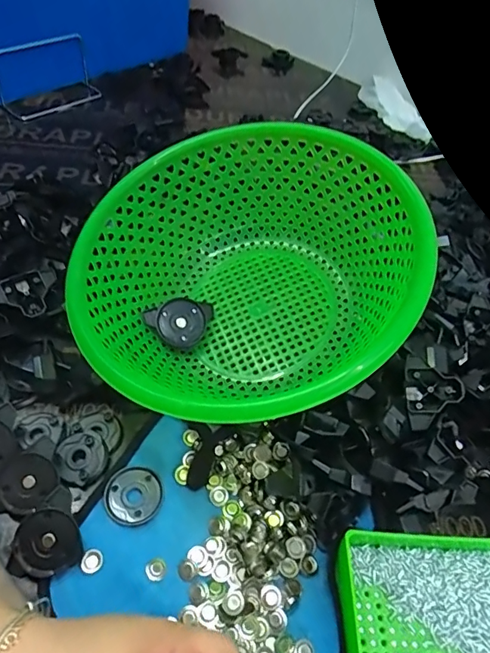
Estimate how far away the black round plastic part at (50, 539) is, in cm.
31.3
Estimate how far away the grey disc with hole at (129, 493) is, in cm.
34.8
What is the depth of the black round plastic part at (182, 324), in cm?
40.5
